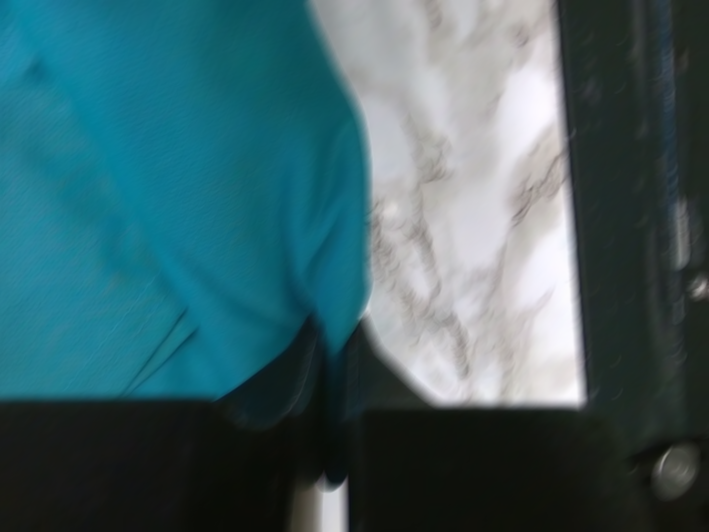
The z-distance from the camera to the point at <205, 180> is 5.2 in.
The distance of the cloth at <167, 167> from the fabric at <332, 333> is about 2.8 in.
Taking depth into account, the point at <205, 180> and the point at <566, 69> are 6.8 in apart.
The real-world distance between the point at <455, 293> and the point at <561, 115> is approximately 3.8 in.
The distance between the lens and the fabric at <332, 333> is 4.8 in.
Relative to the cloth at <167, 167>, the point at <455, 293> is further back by 2.4 in.
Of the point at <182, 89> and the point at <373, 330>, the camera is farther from the point at <373, 330>.
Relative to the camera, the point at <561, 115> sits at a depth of 7.9 in.
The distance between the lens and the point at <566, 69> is 7.9 in.
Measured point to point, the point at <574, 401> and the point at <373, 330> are 4.6 in apart.
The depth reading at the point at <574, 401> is 8.6 in.
